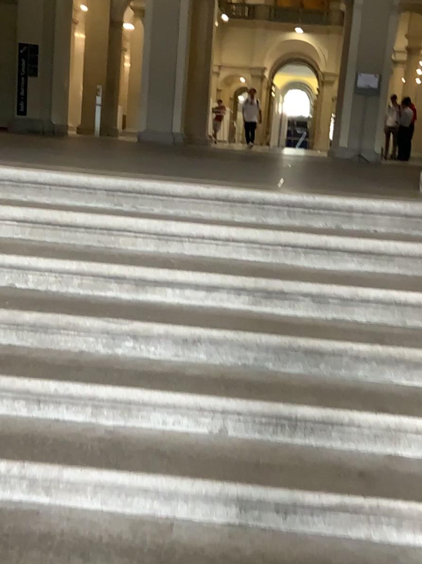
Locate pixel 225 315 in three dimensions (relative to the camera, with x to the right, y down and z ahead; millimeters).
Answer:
(57, 128, 2941)

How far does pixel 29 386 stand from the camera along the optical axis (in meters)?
2.60

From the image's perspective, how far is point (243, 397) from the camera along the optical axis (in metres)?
2.62

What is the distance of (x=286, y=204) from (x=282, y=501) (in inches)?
63.8

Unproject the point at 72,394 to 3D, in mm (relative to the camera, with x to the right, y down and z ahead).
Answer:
(-458, 369, 2574)

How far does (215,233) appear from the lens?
3.34m

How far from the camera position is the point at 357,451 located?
7.93 ft

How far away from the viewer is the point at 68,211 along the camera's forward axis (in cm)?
344

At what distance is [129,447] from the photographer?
7.81 feet

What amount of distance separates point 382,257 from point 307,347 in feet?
2.13

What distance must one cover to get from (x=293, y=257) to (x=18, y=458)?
56.4 inches

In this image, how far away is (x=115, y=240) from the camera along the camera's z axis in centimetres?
330

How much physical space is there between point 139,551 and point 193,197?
5.85 feet

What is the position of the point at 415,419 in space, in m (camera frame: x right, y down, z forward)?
(0.69, 0.46, 2.55)

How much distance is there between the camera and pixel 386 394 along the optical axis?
2.65m

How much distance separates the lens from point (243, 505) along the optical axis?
2.24 meters
